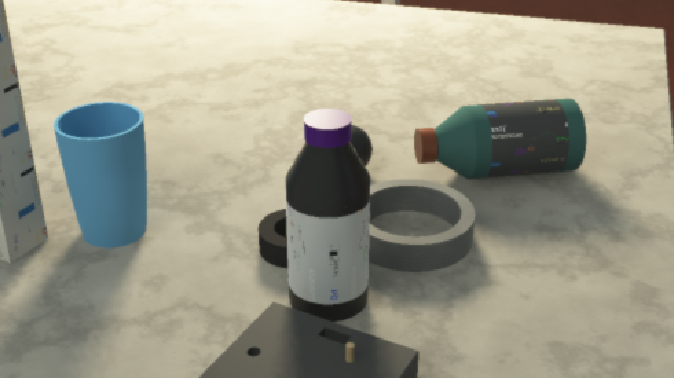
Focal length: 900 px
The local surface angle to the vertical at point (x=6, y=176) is 0°.
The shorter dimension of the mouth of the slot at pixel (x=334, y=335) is 9 millimeters.
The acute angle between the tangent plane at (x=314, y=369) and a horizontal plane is 0°.
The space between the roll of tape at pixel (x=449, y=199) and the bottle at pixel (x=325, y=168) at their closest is 25 millimeters.
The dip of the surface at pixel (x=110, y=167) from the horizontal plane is 87°.
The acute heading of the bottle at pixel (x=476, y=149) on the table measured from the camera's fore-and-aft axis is 81°.
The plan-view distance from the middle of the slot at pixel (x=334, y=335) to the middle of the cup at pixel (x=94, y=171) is 233 millimeters.
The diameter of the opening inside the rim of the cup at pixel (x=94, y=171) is 59 millimeters.
